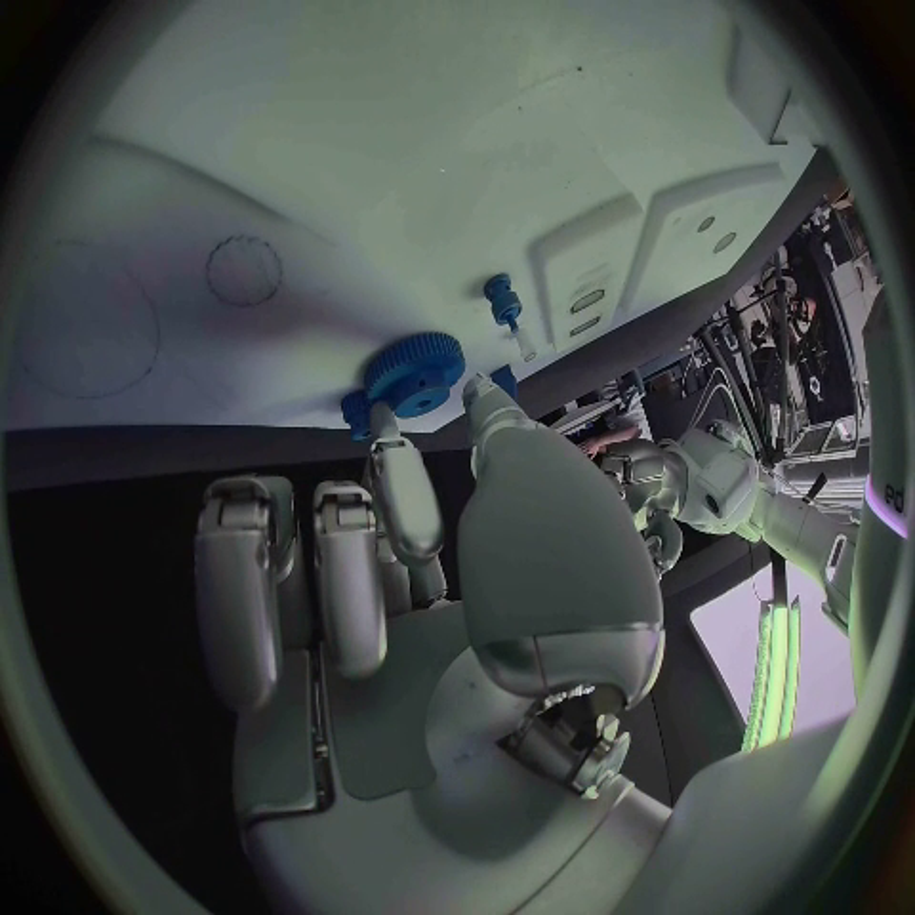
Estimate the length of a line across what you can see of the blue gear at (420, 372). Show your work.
Real size ≈ 5.6 cm
Edge pixels: (368, 399), (461, 352)
Apparent size = √((461 − 368)² + (399 − 352)²) = 104 px
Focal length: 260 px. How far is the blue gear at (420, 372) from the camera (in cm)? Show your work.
Distance from the camera = focal length × real size / apparent size = 260 × 5.6 / 104 = 14.0 cm
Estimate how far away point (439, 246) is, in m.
0.080
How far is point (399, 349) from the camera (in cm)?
12.2
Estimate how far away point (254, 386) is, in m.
0.099
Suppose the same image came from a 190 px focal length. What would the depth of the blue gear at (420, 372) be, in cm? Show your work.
Distance from the camera = focal length × real size / apparent size = 190 × 5.6 / 104 = 10.2 cm
